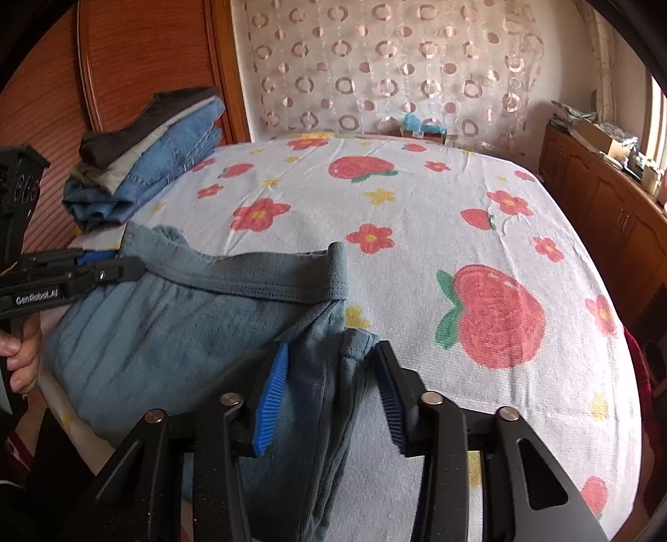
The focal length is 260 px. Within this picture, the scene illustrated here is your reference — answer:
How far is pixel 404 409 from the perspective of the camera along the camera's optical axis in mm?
71

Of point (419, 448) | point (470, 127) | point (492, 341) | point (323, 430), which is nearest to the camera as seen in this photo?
point (419, 448)

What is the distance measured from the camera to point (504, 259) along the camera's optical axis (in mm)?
180

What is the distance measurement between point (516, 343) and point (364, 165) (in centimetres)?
26.6

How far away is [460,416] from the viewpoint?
0.064m

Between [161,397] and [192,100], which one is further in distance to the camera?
[192,100]

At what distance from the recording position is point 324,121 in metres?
1.856

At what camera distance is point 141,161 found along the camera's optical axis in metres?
0.247

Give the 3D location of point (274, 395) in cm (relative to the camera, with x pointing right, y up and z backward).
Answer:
(-2.1, -4.4, -8.7)

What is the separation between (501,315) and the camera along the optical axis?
14.3 centimetres

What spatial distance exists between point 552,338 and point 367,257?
14.2 cm

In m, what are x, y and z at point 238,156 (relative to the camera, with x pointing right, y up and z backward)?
(-0.150, 0.184, -0.382)

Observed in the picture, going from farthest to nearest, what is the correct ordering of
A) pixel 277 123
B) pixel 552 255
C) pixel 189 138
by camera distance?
pixel 277 123 > pixel 189 138 > pixel 552 255

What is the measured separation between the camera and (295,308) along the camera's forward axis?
5.56 inches

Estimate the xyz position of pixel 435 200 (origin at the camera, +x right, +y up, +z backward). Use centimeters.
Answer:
(10.1, 7.1, -24.6)

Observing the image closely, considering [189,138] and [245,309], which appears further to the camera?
[189,138]

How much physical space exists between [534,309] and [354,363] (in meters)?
0.131

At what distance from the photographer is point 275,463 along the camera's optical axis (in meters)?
0.090

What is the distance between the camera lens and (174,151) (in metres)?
0.281

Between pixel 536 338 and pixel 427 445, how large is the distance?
0.119 meters

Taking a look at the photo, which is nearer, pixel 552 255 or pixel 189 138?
pixel 552 255

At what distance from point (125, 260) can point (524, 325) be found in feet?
0.913

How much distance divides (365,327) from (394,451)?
0.226 feet
